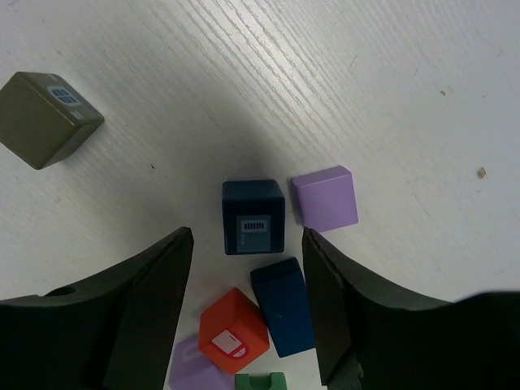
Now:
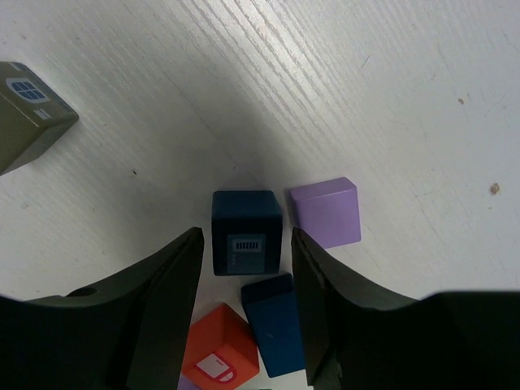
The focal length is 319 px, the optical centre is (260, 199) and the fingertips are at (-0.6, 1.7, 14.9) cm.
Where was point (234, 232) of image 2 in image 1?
[242, 214]
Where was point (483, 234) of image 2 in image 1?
[474, 216]
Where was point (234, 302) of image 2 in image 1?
[244, 286]
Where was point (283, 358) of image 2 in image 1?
[292, 338]
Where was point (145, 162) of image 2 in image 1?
[162, 158]
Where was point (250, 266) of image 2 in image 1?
[258, 244]
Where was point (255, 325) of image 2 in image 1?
[264, 305]
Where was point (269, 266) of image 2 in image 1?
[274, 244]
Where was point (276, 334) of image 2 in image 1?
[285, 314]
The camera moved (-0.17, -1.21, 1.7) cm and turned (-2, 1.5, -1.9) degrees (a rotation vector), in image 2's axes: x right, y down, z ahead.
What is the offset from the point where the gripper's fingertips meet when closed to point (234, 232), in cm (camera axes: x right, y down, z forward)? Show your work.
In image 1: (242, 214)
Lens distortion: small
Without the rotation = (242, 214) rotated by (2, -1.5, 1.9) degrees = (233, 202)
Shift in y = 202 - 232 = -30 px
Pixels from centre = 202 - 199 = 3 px
Depth = (focal length · move down - pixels from centre · move ahead) / shift = (319 · (-1.21) - 3 · 1.7) / (-30) = (-385.99 - 5.1) / (-30) = -391.09 / (-30) = 13.0 cm
Right of the camera = (x - centre x) · depth / focal length = (234 - 260) · 13.0 / 319 = -1.1 cm
Down from the camera = (y - centre y) · depth / focal length = (232 - 199) · 13.0 / 319 = 1.3 cm
From the fingertips = (right, down, depth) - fingertips = (-1.1, 1.3, 13.0) - (-0.6, 1.7, 14.9) = (-0.5, -0.4, -1.9) cm
Between the fingers? maybe
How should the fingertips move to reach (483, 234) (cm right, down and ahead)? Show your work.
In image 1: (474, 216)
Lens distortion: small
Without the rotation = (474, 216) rotated by (2, -1.5, 1.9) degrees = (461, 211)
Shift in y = 211 - 234 = -23 px
Pixels from centre = 211 - 199 = 12 px
Depth = (focal length · move down - pixels from centre · move ahead) / shift = (319 · (-1.21) - 12 · 1.7) / (-23) = (-385.99 - 20.4) / (-23) = -406.39 / (-23) = 17.7 cm
Right of the camera = (x - centre x) · depth / focal length = (483 - 260) · 17.7 / 319 = 12.4 cm
Down from the camera = (y - centre y) · depth / focal length = (234 - 199) · 17.7 / 319 = 1.9 cm
From the fingertips = (right, down, depth) - fingertips = (12.4, 1.9, 17.7) - (-0.6, 1.7, 14.9) = (13.0, 0.2, 2.8) cm
Between the fingers? no
